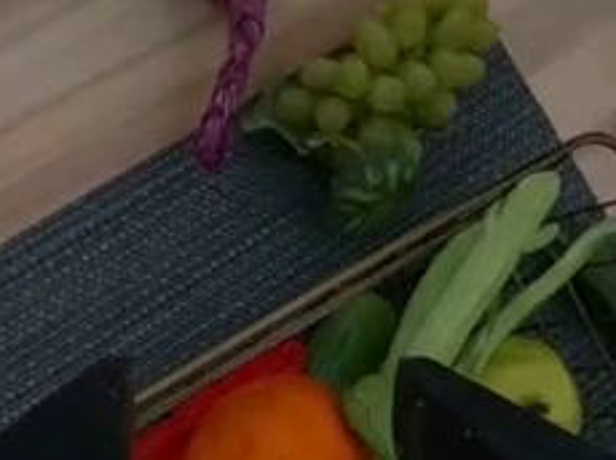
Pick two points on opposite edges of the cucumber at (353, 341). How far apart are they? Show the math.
Physical size ≈ 3.3 cm
Endpoints: (328, 316), (379, 367)
Size in pixels = √((379 − 328)² + (367 − 316)²) = 72 px
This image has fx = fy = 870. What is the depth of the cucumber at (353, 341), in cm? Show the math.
Depth = focal length × physical size ÷ size in pixels = 870 × 3.3 ÷ 72 = 39.9 cm
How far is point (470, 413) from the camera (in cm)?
8.8
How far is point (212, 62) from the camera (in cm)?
44.1
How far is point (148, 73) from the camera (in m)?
0.432
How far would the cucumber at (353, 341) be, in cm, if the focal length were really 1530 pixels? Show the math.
Depth = focal length × physical size ÷ size in pixels = 1530 × 3.3 ÷ 72 = 70.1 cm
